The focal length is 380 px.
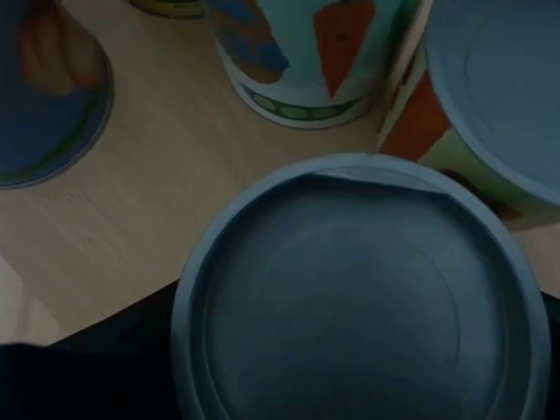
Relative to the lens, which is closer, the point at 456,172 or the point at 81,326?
the point at 456,172

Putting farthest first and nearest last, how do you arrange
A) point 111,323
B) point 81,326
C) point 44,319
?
point 44,319, point 81,326, point 111,323

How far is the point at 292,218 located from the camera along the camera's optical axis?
3.01 inches

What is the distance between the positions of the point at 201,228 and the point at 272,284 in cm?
5.9

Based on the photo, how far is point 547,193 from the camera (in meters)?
0.068

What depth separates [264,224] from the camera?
0.076 m

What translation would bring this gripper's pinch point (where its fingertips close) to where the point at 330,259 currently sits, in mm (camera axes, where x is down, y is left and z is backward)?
(-10, 10, 31)

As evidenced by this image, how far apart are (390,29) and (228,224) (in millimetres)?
61

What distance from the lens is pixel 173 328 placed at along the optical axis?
0.069m

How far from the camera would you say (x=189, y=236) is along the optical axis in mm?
131

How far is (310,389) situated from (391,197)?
41 mm

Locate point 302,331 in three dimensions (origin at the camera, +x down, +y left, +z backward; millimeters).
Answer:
(25, -5, -76)

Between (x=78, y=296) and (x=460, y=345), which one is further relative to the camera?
(x=78, y=296)

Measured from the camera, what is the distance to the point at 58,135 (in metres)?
0.125

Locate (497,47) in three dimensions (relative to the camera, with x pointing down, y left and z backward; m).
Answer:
(-0.035, -0.047, -0.077)

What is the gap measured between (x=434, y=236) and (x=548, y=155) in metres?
0.029

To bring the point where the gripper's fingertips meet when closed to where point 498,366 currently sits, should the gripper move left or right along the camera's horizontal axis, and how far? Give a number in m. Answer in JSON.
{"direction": "right", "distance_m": 0.021}

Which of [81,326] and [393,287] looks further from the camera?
[81,326]

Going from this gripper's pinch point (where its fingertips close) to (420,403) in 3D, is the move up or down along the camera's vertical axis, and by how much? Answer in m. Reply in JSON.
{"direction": "down", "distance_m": 0.017}

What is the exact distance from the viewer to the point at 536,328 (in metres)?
0.062

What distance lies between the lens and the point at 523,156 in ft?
0.240

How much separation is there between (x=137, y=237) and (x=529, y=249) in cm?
13.4

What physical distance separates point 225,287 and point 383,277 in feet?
0.105

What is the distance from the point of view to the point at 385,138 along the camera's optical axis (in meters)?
0.116

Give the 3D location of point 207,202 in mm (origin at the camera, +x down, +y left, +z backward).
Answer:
(-3, 25, -132)

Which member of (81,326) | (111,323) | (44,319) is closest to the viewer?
(111,323)

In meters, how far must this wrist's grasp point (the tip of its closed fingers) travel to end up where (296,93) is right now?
0.056
